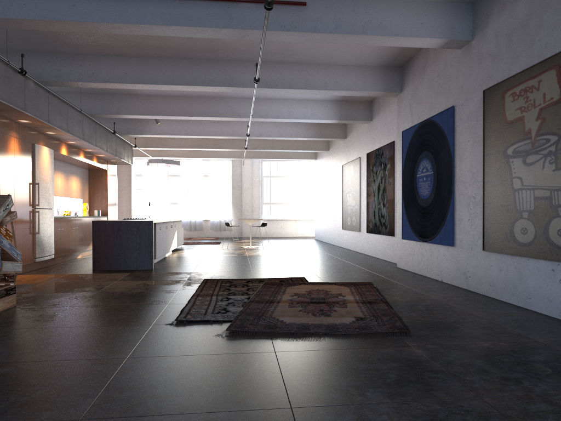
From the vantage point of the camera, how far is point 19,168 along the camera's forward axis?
8.68 metres

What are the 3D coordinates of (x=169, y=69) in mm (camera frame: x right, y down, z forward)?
(-2445, -2793, 8965)

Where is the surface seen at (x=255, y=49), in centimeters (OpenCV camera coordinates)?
(-81, -301, 849)

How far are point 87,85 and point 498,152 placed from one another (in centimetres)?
725

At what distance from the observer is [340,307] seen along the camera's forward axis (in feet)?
17.7

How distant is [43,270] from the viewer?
9381mm

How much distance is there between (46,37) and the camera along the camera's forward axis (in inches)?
311

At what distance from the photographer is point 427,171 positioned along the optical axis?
8.27 meters

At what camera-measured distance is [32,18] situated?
5946 millimetres

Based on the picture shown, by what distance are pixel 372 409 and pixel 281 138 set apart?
43.4 ft

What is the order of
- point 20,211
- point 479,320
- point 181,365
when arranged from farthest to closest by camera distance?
point 20,211 > point 479,320 > point 181,365

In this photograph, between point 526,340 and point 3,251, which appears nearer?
point 526,340

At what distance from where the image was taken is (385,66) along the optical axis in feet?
31.2

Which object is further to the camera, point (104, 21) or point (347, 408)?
point (104, 21)

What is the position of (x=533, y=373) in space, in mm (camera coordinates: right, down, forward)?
(1553, 1016, 3235)

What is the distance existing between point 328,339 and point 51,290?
15.3 feet

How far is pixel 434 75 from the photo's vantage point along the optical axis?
315 inches

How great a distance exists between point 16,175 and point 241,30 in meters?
5.08

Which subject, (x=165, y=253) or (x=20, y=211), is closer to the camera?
(x=20, y=211)

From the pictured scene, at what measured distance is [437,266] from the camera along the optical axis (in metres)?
7.90

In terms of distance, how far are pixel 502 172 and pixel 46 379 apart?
5232mm

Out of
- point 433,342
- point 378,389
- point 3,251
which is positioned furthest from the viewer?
point 3,251

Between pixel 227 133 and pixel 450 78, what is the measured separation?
8731 mm
